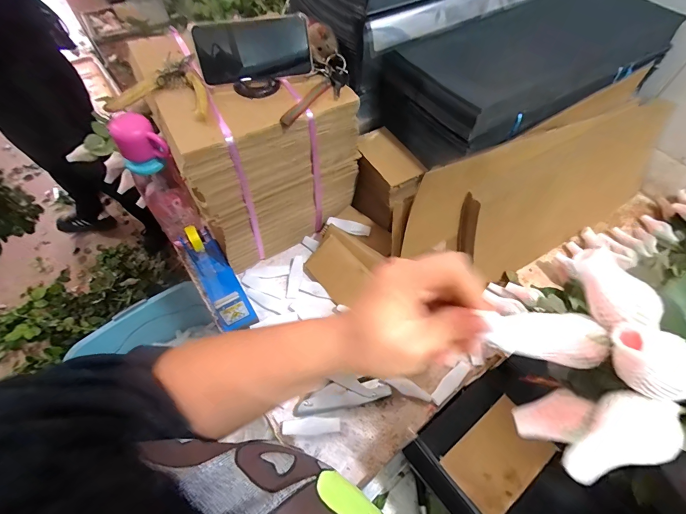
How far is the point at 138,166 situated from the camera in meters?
0.524

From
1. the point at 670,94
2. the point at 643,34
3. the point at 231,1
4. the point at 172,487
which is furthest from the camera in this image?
the point at 231,1

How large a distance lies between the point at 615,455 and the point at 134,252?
2.359 metres

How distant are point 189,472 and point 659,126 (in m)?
1.028

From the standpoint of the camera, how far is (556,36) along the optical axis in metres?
0.558

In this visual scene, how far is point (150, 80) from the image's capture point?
0.531 m

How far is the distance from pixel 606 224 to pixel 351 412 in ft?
2.418

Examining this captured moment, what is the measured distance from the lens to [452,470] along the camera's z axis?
16.02 inches

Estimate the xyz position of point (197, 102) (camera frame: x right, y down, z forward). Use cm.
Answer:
(-21.7, -23.0, 49.8)

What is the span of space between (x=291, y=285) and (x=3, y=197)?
1.420 m

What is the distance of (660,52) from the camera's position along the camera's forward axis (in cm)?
65.4

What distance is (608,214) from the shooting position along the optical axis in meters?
0.804

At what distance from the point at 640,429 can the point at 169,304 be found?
1.394 metres

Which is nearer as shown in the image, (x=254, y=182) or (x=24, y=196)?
(x=254, y=182)

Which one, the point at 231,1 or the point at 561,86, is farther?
the point at 231,1

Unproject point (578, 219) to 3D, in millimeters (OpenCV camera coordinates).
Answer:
(535, -86, 757)

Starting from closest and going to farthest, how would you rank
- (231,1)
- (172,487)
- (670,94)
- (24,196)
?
(172,487) < (670,94) < (231,1) < (24,196)

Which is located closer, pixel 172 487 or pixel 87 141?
pixel 172 487

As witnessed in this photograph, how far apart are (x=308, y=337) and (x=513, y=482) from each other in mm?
348

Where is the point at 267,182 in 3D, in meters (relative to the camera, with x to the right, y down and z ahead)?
(-0.126, -0.123, 0.555)

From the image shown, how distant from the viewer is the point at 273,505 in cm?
16.8

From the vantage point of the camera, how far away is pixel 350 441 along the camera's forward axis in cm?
53.0

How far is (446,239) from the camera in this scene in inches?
25.99
